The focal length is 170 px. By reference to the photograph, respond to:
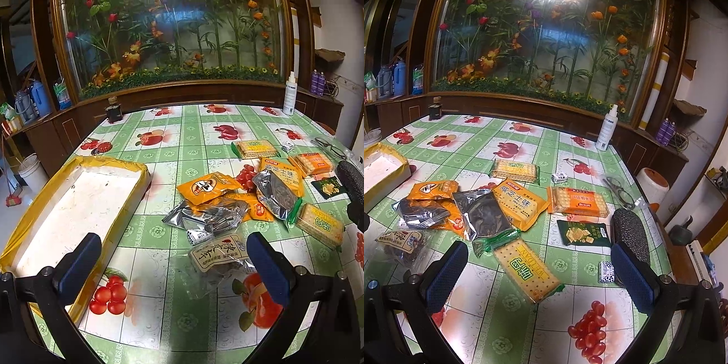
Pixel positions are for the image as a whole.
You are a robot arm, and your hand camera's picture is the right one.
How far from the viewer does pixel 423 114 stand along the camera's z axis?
46.63 inches

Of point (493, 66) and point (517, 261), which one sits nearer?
point (517, 261)

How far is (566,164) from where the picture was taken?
1.489 feet

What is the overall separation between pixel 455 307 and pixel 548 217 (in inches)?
8.10

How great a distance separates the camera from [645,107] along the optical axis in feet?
3.711

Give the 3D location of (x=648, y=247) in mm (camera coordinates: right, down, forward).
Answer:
(184, 112, 252)

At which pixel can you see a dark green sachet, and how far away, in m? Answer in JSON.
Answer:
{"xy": [583, 233], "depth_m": 0.269}

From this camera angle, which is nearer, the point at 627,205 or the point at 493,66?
the point at 627,205

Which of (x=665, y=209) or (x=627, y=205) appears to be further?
(x=665, y=209)

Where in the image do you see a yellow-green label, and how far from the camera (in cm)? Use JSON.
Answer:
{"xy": [527, 273], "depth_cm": 18.6}

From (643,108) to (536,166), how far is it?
121.1 centimetres

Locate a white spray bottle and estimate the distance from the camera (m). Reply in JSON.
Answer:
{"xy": [606, 130], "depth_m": 0.548}

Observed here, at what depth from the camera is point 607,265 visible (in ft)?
0.722

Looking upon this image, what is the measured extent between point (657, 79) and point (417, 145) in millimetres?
1678

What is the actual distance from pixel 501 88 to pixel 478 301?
53.86 inches

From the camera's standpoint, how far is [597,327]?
15.3cm

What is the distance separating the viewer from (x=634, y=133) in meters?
1.230

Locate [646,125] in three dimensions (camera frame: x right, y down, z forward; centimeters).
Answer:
(92.3, -53.0, 133.4)

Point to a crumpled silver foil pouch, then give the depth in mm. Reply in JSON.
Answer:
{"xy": [484, 215], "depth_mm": 224}

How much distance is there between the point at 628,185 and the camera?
38.1cm

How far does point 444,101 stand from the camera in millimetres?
1145

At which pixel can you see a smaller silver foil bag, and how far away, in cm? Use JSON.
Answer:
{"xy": [422, 214], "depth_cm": 19.5}

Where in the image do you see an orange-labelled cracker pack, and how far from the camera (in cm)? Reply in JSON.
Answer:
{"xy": [577, 201], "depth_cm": 31.1}
